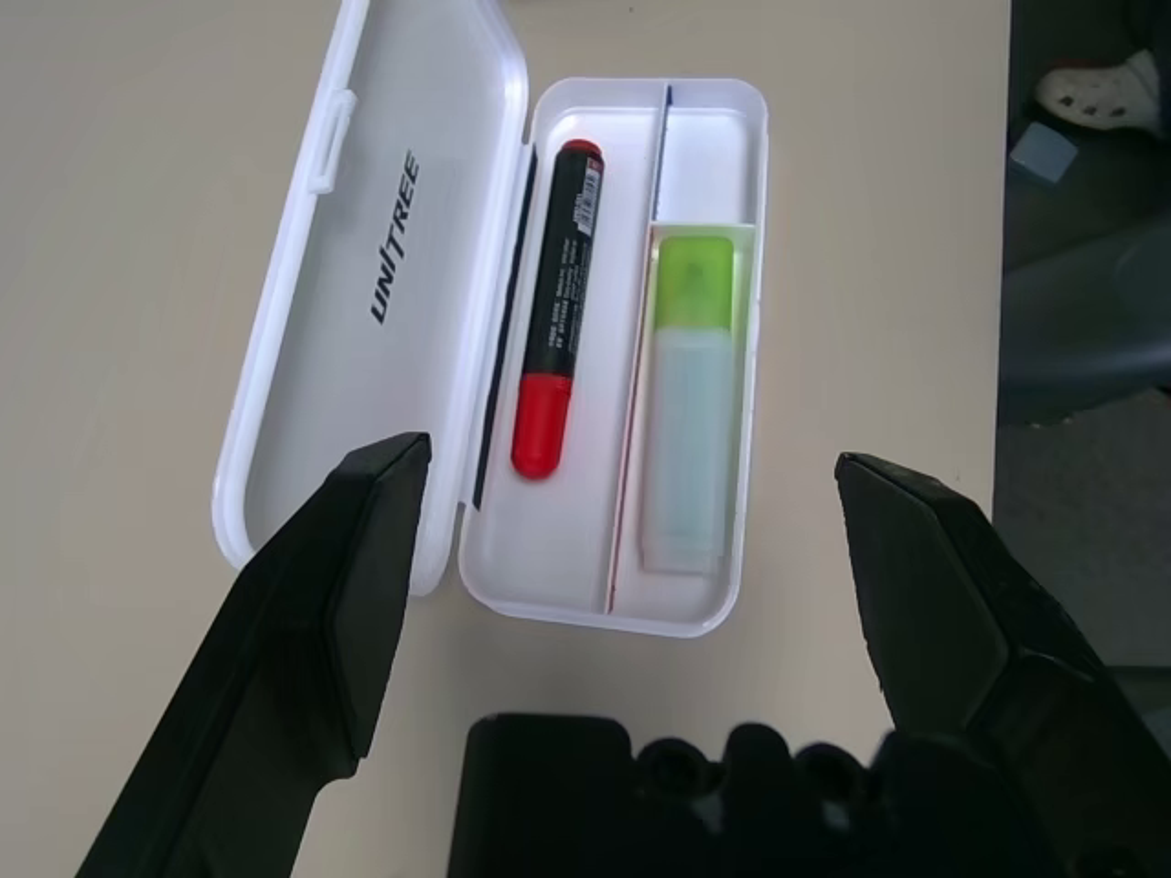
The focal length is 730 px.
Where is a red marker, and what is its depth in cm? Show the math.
Pixel: (562, 269)
Edge pixels: (533, 305), (582, 313)
Apparent span = sqrt((582 - 533)^2 + (313 - 305)^2) = 50 px
Physical span: about 1.7 cm
Distance from the camera = focal length * physical span / apparent span = 730 * 1.7 / 50 = 24.8 cm
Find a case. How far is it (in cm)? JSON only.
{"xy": [392, 315], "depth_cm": 21.2}
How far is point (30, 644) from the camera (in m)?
0.249
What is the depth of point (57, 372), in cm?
28.1
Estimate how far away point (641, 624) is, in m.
0.222
